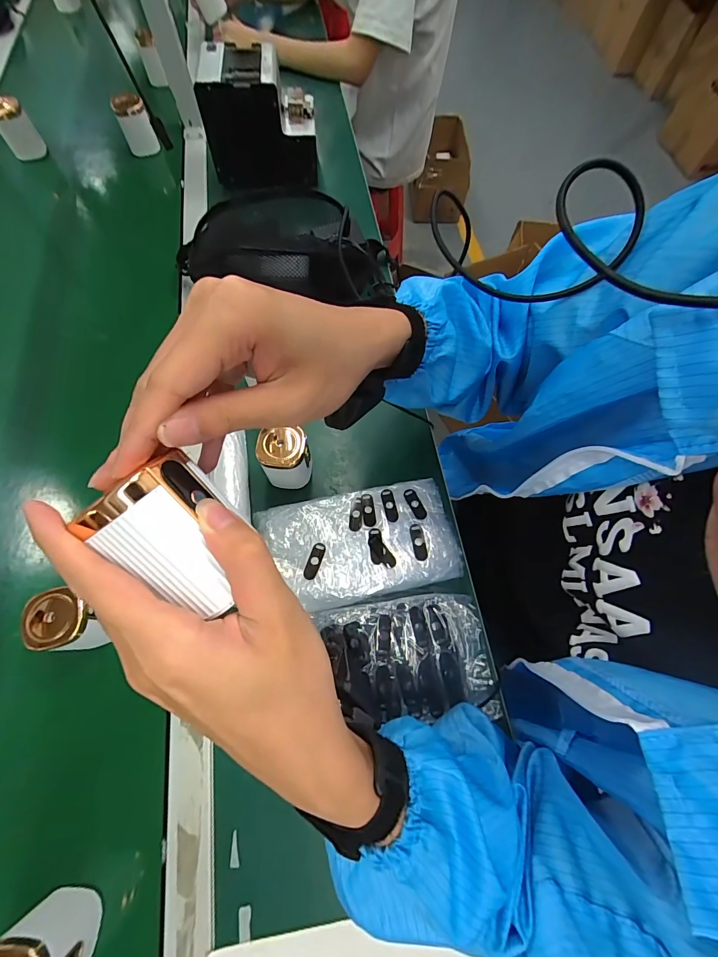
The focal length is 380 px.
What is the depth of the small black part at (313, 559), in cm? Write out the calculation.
Endpoints: (321, 543), (307, 580)
Real size ≈ 4.3 cm
Size in the image = √((321 - 307)² + (580 - 543)²) = 40 px
Distance = focal length × real size / size in the image = 380 × 4.3 / 40 = 40.9 cm
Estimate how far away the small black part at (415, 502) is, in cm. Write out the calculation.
Endpoints: (407, 489), (424, 519)
Real size ≈ 4.0 cm
Size in the image = √((424 - 407)² + (519 - 489)²) = 34 px
Distance = focal length × real size / size in the image = 380 × 4.0 / 34 = 44.7 cm
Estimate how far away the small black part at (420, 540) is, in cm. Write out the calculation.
Endpoints: (414, 524), (422, 561)
Real size ≈ 4.2 cm
Size in the image = √((422 - 414)² + (561 - 524)²) = 38 px
Distance = focal length × real size / size in the image = 380 × 4.2 / 38 = 42.0 cm
